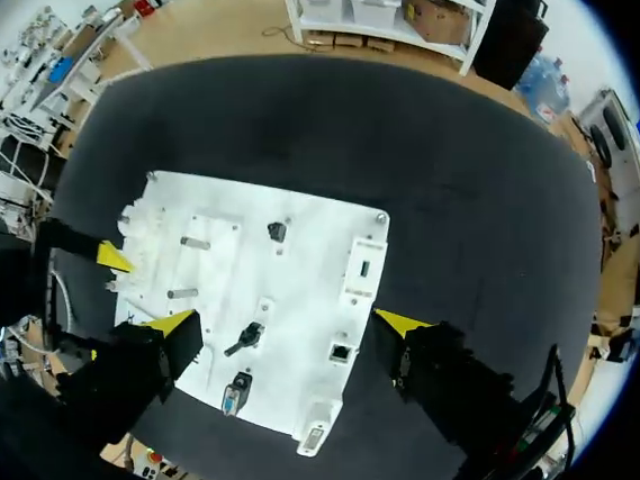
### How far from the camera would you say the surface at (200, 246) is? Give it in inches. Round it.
around 8 inches

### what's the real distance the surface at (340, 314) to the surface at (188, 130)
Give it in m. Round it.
around 0.29 meters

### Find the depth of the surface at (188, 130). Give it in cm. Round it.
around 26 centimeters

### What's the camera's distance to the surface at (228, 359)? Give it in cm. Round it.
around 21 centimeters

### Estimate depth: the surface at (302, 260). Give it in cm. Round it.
around 22 centimeters

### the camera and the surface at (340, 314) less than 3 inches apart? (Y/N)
N

